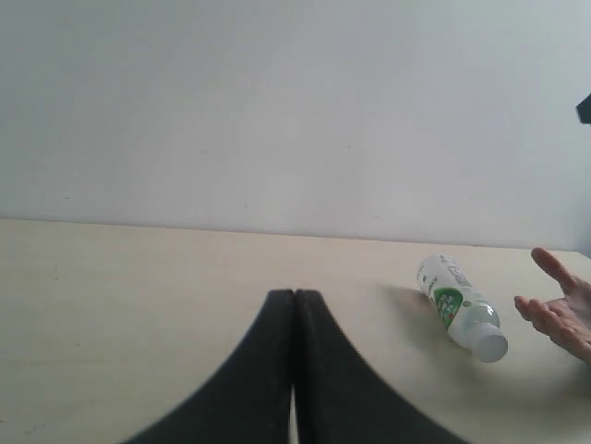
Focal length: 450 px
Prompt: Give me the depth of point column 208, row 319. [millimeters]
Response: 511 mm

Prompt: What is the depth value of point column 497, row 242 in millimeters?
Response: 913 mm

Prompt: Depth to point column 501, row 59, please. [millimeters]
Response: 736 mm

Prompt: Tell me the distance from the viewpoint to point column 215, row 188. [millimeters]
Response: 706 mm

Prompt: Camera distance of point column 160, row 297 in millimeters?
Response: 535 mm

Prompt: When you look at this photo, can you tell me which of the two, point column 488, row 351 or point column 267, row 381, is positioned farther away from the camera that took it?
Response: point column 488, row 351

